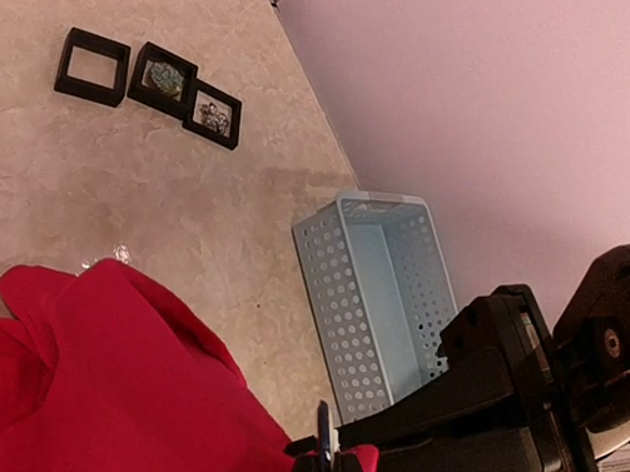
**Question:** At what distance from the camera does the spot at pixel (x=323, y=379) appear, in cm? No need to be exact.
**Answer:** Around 48 centimetres.

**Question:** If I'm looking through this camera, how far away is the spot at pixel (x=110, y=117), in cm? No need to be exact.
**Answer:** Maybe 38 centimetres.

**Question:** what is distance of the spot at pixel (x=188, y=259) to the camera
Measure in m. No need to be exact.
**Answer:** About 0.41 metres from the camera.

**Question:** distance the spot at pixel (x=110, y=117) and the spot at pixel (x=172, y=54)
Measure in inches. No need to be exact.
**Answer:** Best guess: 4 inches.

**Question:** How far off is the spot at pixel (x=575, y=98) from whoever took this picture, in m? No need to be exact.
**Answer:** Around 0.50 metres.

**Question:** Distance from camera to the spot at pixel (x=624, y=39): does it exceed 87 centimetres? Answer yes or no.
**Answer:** no

